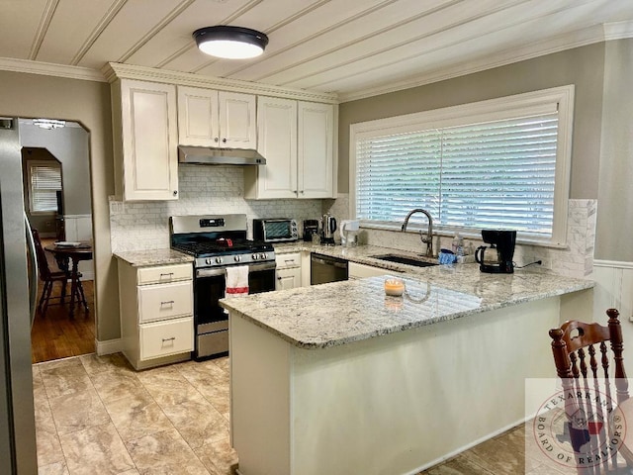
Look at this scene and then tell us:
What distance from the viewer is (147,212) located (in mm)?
4121

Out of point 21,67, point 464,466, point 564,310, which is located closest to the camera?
point 464,466

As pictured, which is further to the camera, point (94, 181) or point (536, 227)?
point (94, 181)

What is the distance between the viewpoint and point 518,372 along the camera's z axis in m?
2.72

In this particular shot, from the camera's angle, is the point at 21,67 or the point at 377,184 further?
the point at 377,184

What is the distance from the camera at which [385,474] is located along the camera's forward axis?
2.22 meters

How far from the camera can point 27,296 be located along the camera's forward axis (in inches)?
73.4

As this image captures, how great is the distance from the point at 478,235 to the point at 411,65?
1.39 m

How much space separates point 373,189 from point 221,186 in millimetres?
1468

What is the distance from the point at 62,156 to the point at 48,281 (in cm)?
279

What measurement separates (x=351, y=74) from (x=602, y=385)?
113 inches

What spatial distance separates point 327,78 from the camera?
4.01 m

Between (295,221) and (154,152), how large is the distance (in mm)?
1627

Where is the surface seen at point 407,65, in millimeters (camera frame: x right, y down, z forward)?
(698, -1310, 3574)

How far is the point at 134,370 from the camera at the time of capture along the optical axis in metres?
3.72

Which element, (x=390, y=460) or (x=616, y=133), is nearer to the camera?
(x=390, y=460)

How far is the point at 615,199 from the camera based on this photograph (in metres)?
2.80

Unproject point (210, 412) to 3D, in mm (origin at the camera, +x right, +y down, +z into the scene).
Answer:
(-687, 1127, 3023)

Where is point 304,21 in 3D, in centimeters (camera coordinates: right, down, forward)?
(-7, -120, 260)

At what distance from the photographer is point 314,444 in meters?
1.97

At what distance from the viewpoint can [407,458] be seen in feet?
7.55

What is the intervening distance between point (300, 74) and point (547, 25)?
1878 mm

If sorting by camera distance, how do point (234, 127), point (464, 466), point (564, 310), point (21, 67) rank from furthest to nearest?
point (234, 127), point (21, 67), point (564, 310), point (464, 466)
